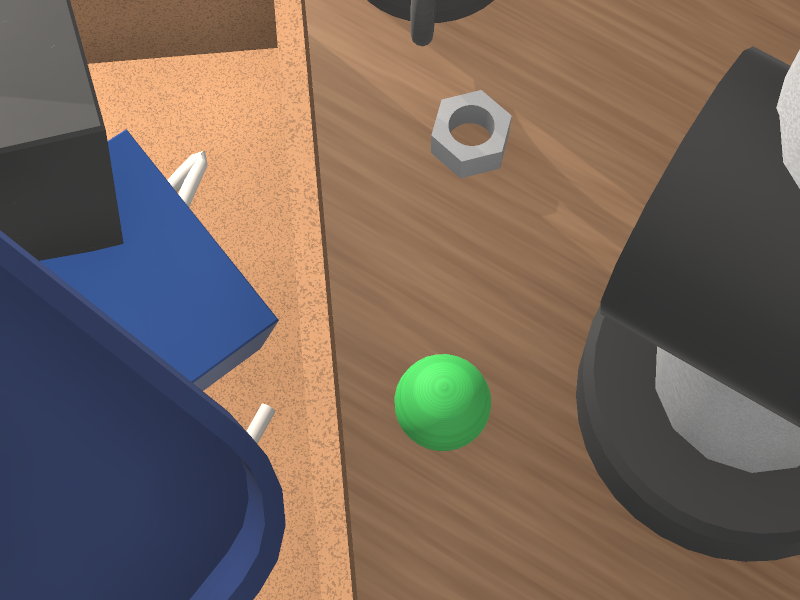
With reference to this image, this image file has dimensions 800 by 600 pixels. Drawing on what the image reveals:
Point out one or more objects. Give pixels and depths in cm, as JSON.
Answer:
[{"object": "nut", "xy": [473, 113], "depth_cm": 73.1}]

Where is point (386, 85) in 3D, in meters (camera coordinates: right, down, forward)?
(-0.006, -0.099, 0.747)

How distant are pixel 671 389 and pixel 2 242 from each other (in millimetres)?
266

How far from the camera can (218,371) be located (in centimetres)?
66.3

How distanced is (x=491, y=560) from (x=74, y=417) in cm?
19.2

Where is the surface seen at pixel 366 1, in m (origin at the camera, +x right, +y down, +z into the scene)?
(-0.016, -0.140, 0.764)

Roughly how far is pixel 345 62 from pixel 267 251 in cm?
10.2

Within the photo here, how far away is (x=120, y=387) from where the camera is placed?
0.57 m

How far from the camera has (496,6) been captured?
76.3 cm

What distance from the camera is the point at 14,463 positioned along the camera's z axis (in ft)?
1.84

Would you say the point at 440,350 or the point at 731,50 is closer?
the point at 440,350

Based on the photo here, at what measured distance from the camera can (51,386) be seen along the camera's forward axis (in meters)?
0.56

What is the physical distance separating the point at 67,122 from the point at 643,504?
0.881 feet

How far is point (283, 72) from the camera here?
498 millimetres

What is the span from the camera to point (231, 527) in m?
0.58

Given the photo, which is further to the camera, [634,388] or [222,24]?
[222,24]

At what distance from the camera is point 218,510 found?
577 mm

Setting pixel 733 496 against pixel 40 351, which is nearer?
pixel 40 351
